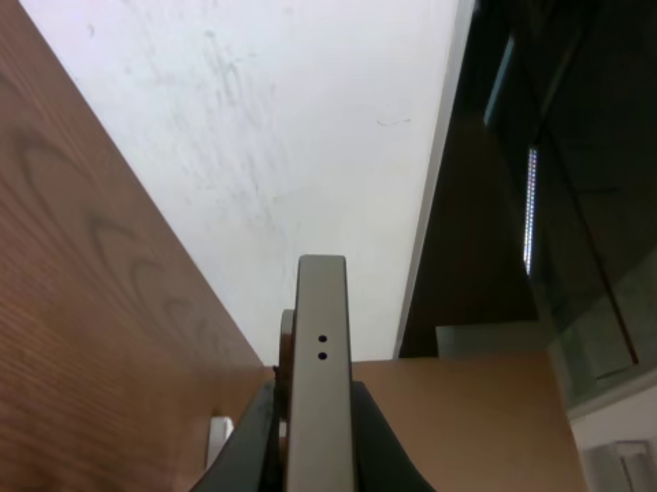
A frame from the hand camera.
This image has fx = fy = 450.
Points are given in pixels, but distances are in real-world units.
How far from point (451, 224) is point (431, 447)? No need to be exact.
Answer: I get 55 cm.
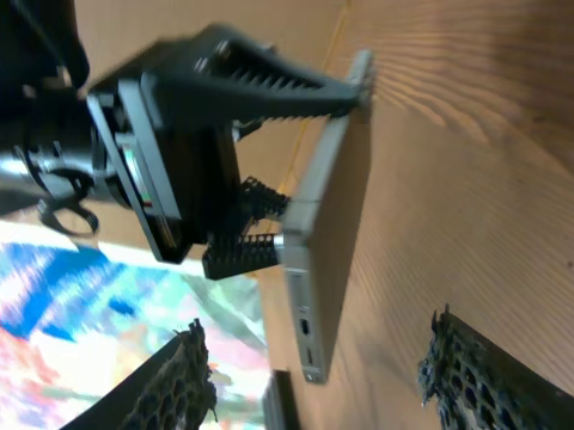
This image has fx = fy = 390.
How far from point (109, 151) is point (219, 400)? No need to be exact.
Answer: I get 107 cm.
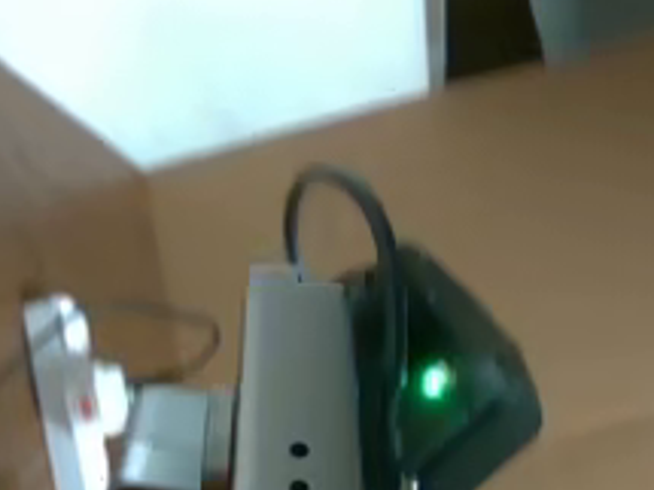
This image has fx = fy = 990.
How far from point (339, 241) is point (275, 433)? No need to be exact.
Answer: I get 105 cm.
